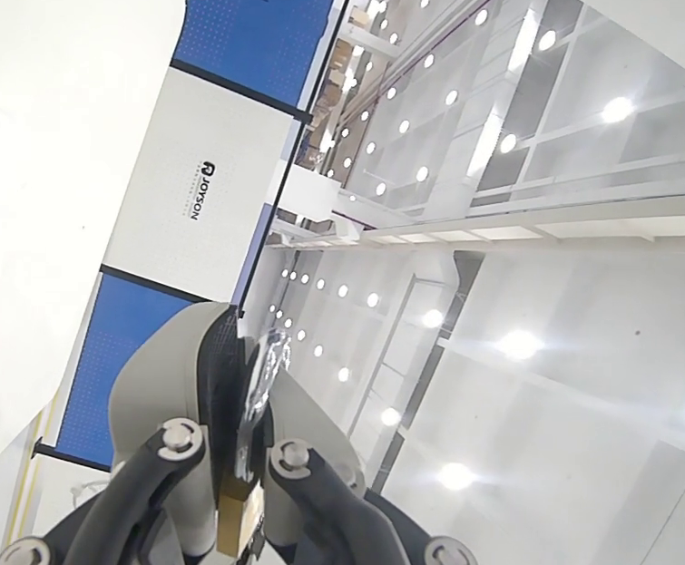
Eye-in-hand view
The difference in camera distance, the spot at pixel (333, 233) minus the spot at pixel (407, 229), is 1.79 metres.
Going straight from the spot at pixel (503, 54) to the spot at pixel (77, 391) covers 8.16 metres.
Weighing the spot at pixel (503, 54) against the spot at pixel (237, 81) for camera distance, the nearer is the spot at pixel (237, 81).
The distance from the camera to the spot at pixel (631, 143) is 6.03 metres.
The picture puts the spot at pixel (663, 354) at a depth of 5.43 metres.
